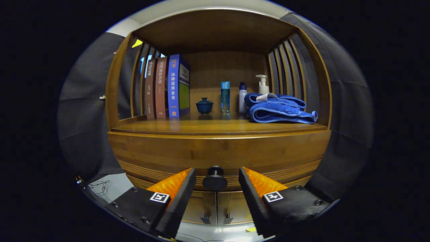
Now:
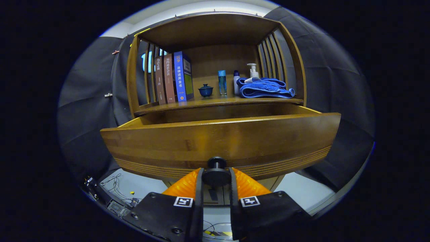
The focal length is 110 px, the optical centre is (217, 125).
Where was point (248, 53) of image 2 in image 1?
[257, 62]
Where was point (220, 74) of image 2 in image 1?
[223, 86]
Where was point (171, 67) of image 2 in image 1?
[164, 73]
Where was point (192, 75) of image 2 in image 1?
[190, 85]
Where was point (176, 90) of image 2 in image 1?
[167, 103]
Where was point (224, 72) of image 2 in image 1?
[228, 83]
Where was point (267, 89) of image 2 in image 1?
[287, 112]
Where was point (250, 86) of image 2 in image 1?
[264, 106]
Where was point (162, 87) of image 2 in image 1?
[151, 98]
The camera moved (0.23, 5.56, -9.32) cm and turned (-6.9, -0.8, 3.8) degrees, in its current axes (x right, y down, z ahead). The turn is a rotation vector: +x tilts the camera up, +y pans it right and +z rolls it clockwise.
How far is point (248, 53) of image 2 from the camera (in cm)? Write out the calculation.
Match in image 1: (257, 62)
Lens distortion: too large to triangulate
Estimated depth ~ 49.6 cm
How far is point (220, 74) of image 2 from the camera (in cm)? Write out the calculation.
Match in image 1: (223, 86)
Lens distortion: too large to triangulate
Estimated depth ~ 45.9 cm
